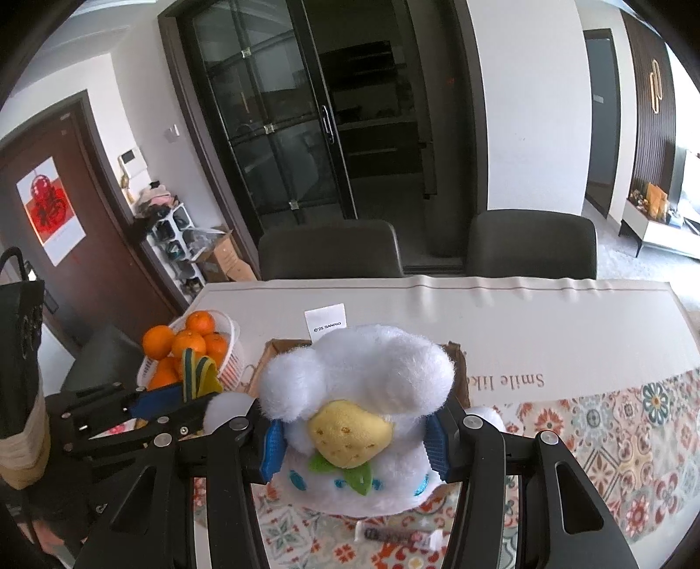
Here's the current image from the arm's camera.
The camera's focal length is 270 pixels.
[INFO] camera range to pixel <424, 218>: 213.4 cm
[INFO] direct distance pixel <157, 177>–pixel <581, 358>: 233.3 cm
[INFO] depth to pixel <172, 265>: 169.1 cm
